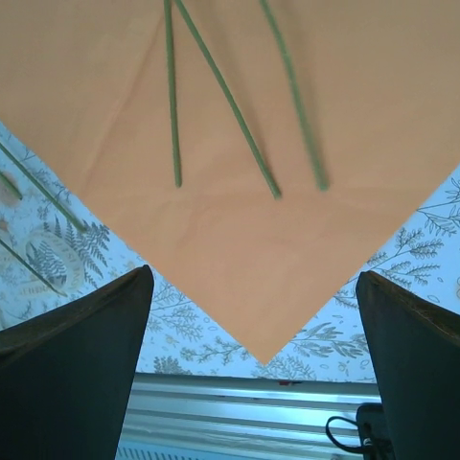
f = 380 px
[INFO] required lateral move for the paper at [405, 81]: right
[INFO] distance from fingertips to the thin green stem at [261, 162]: 0.201 meters
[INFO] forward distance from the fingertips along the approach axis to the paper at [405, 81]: 0.180 meters
